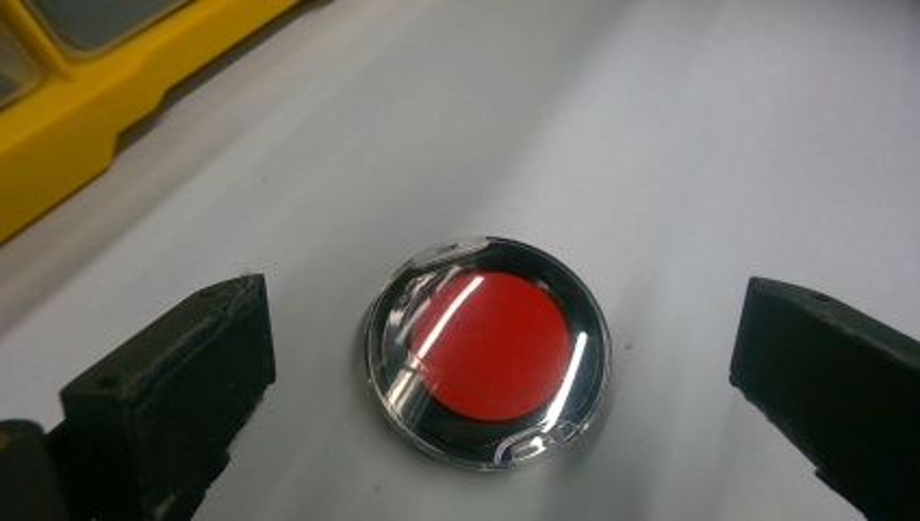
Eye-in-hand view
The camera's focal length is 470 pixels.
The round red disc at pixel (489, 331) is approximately 3.9 cm in width.
